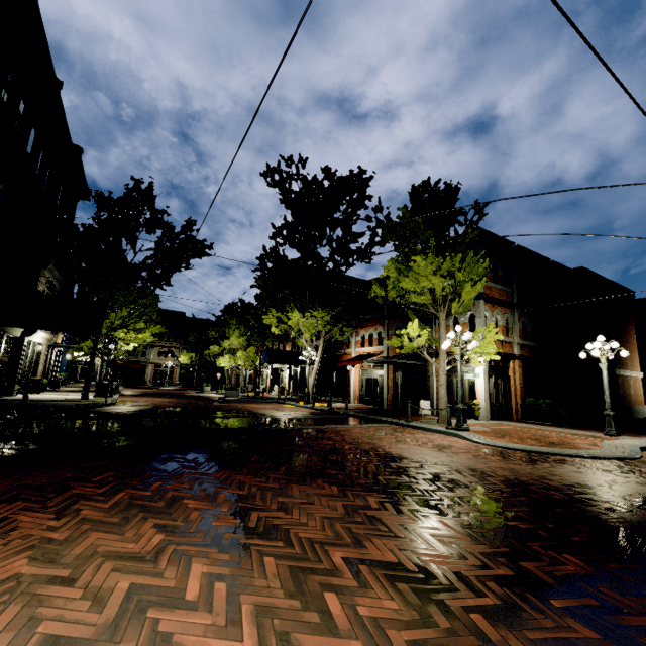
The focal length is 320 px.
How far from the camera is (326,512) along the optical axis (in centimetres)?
390

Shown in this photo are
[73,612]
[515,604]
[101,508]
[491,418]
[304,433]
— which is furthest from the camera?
[491,418]

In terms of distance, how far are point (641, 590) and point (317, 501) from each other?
3.13 metres

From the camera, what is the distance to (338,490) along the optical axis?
4742 mm

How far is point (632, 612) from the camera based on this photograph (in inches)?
93.4

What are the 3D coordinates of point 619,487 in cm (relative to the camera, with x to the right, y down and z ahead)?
(525, 291, 572)

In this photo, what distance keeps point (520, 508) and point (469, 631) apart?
2.91 m

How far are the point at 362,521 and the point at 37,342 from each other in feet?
77.7

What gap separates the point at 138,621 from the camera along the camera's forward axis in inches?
80.2

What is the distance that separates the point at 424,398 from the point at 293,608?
18.0 meters

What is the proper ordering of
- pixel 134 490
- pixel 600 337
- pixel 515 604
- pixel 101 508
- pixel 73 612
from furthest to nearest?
pixel 600 337 → pixel 134 490 → pixel 101 508 → pixel 515 604 → pixel 73 612

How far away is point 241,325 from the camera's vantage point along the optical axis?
115 feet

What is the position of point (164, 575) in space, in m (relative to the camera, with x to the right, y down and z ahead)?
(-1.23, 1.96, 2.51)

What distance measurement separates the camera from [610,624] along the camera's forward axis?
224 centimetres

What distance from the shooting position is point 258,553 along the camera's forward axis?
2902 millimetres

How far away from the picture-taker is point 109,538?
119 inches

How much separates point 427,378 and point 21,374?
74.0 ft

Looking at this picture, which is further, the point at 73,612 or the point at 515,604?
the point at 515,604

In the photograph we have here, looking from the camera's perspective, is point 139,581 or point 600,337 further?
point 600,337

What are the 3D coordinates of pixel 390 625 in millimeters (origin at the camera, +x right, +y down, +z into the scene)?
(440, 1980, 2115)

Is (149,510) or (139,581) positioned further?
(149,510)

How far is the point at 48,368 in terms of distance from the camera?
2414 centimetres

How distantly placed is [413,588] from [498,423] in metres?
14.5
